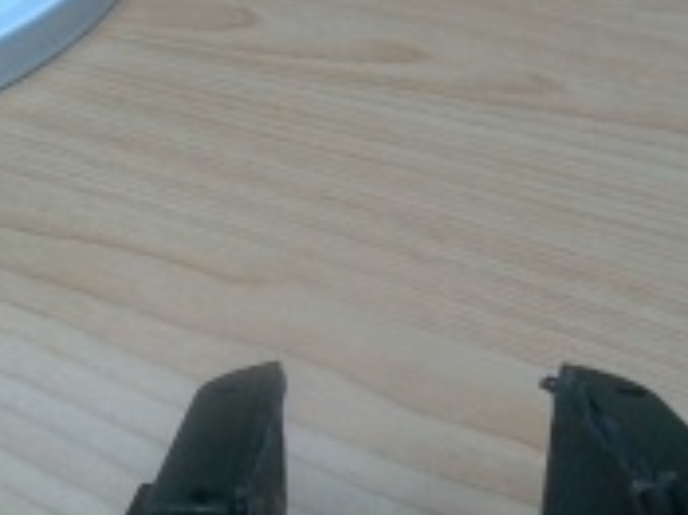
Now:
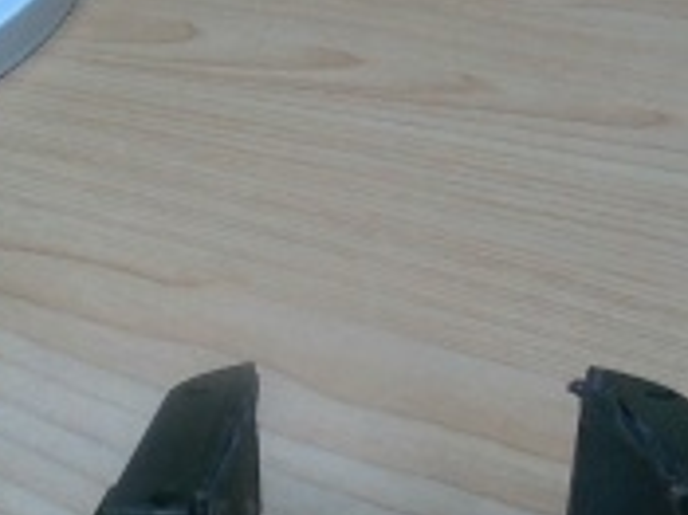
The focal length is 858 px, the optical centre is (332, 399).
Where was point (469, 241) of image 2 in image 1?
[545, 249]
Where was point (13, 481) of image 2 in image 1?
[74, 484]
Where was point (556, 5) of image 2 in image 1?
[625, 7]
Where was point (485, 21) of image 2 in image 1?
[553, 20]
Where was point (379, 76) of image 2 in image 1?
[445, 73]
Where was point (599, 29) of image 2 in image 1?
[671, 33]
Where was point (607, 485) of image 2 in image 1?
on the gripper
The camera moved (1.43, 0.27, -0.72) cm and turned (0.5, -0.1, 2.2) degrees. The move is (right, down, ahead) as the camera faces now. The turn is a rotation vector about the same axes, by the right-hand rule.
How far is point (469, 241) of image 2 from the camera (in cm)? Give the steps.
In image 1: (545, 249)
Lens distortion: small
Corrected for the turn = (545, 249) rotated by (-0.5, 0.1, -2.2) degrees = (540, 249)
Disparity in x = 540 - 469 = 71 px
Pixels from centre = 540 - 332 = 208 px
Depth = (focal length · move right - pixels from centre · move ahead) / disparity = (858 · 1.43 - 208 · (-0.72)) / 71 = (1226.94 - (-149.76)) / 71 = 1376.7 / 71 = 19.4 cm
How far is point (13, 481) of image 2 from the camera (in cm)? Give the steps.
In image 1: (74, 484)
Lens distortion: small
Corrected for the turn = (74, 484) rotated by (-0.5, 0.1, -2.2) degrees = (79, 501)
Disparity in x = 79 - 13 = 66 px
Pixels from centre = 79 - 332 = -253 px
Depth = (focal length · move right - pixels from centre · move ahead) / disparity = (858 · 1.43 - (-253) · (-0.72)) / 66 = (1226.94 - 182.16) / 66 = 1044.78 / 66 = 15.8 cm
